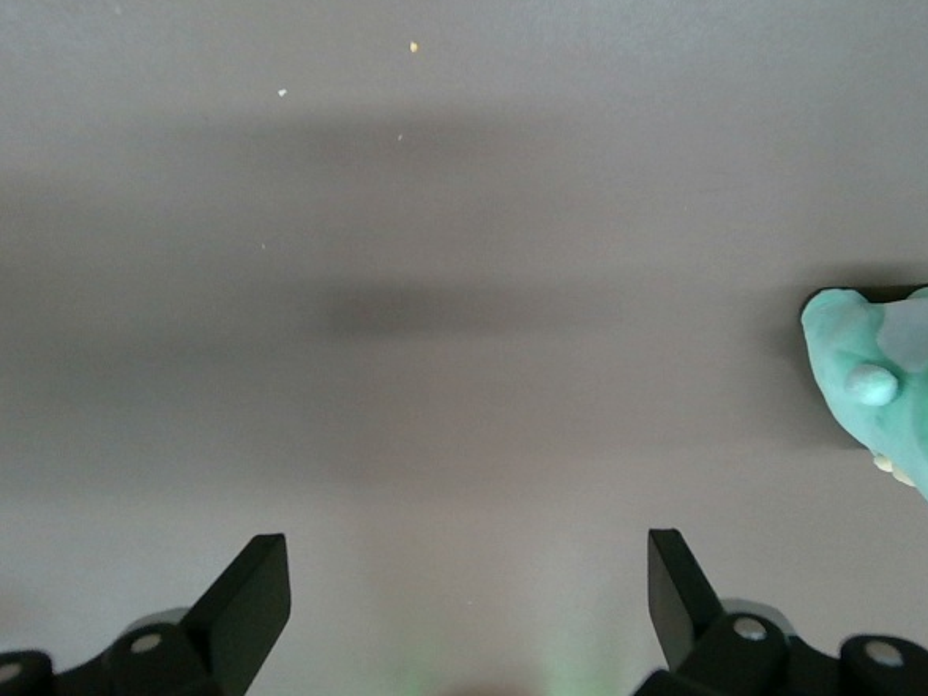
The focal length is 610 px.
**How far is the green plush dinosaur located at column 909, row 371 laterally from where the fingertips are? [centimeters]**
right 20.8 centimeters

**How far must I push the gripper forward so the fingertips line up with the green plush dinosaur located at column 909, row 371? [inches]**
~5.3 inches

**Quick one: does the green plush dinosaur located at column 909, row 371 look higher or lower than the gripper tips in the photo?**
higher

